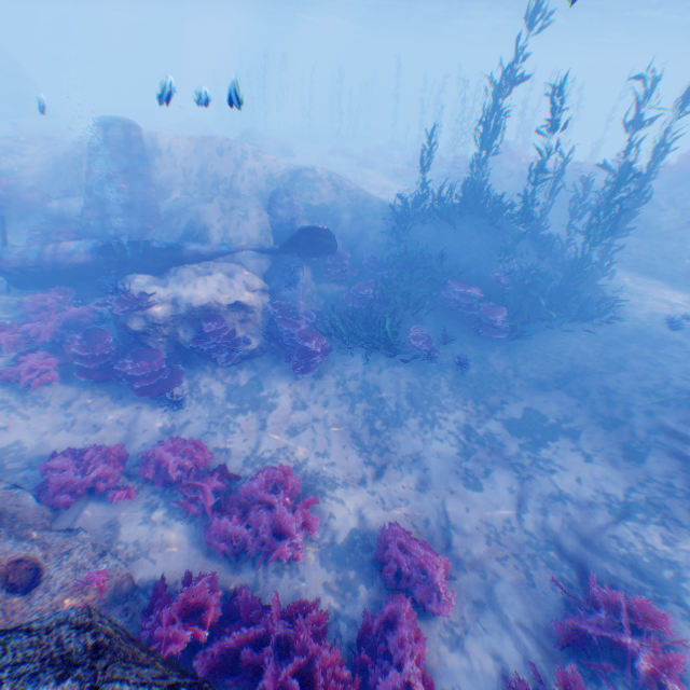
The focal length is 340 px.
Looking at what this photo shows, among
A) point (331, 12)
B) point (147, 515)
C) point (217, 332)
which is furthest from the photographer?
point (331, 12)

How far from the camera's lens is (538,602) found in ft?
18.3

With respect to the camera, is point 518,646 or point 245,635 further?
point 518,646

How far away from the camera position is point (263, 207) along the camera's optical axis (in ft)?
41.4

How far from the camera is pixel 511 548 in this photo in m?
6.39

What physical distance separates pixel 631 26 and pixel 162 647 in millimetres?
55464

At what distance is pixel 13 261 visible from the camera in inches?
423

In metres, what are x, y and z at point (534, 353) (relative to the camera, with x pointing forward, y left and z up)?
(10.26, -5.63, -0.24)

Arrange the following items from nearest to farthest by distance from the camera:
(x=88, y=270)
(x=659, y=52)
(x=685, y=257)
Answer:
(x=88, y=270), (x=685, y=257), (x=659, y=52)

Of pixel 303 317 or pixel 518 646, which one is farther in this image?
pixel 303 317

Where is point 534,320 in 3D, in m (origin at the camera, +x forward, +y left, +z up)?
(11.40, -6.25, 0.80)

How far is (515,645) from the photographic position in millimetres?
5094

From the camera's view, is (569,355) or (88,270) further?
(88,270)

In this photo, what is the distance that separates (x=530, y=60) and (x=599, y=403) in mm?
88548

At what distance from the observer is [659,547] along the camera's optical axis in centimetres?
589

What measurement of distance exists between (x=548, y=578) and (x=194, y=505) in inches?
249

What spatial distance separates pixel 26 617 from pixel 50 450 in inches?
170

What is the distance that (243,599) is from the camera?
188 inches

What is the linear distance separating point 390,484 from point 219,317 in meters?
6.36

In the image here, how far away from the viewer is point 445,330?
447 inches

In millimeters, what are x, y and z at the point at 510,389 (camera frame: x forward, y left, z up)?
(9484, -4550, -1230)

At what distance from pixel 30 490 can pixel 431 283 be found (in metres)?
11.8

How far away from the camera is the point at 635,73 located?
72188mm
